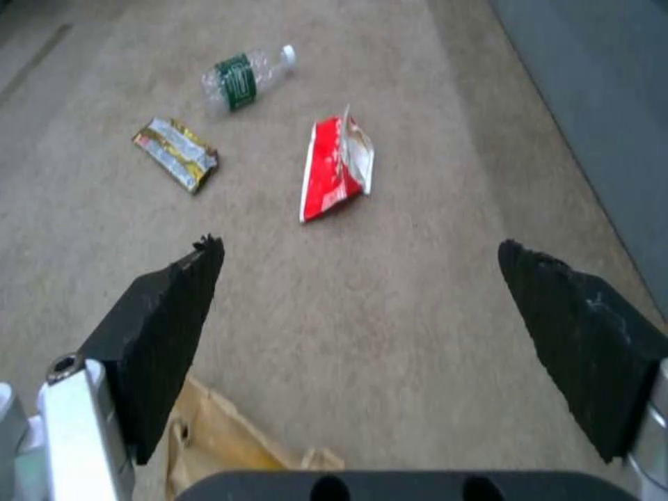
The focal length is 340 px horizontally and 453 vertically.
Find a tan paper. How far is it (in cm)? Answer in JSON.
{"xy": [212, 439], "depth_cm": 28.5}
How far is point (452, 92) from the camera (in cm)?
57.7
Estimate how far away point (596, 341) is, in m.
0.080
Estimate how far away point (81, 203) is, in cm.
53.7
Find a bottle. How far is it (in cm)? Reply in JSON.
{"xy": [233, 84], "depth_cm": 58.7}
